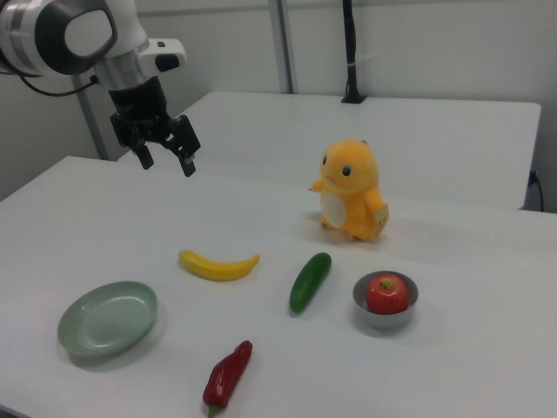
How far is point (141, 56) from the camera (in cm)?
72.9
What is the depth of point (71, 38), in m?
0.626
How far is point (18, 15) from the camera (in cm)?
62.5
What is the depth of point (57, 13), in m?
0.615
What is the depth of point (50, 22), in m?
0.611
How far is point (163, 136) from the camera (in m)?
0.816
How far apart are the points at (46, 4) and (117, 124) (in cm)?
25.5
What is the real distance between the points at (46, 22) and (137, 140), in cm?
26.0
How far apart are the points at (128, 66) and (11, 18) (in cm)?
15.1
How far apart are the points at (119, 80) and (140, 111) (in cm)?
5.5
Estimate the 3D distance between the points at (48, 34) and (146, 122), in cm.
22.1
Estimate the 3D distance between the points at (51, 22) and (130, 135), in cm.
29.1
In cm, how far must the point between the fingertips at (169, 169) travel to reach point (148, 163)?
4.4
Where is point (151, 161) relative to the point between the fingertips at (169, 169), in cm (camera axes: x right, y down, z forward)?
-3.5, -1.5, 2.3
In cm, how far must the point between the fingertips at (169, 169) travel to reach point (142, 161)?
4.8
